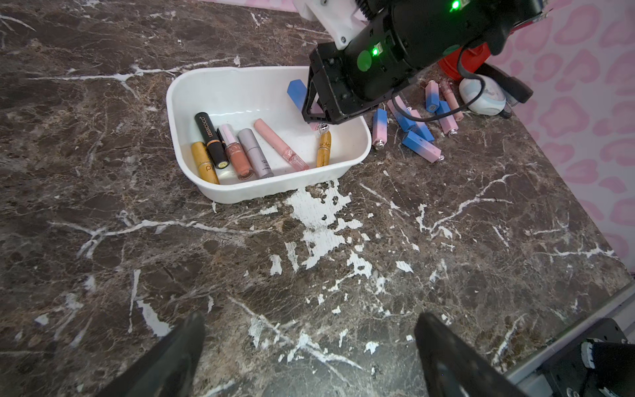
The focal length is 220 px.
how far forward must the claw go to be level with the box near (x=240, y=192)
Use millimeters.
157 mm
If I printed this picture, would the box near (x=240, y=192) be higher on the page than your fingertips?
Yes
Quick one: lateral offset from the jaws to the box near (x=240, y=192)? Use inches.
Left: 3.0 in
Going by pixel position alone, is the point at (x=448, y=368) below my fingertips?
Yes
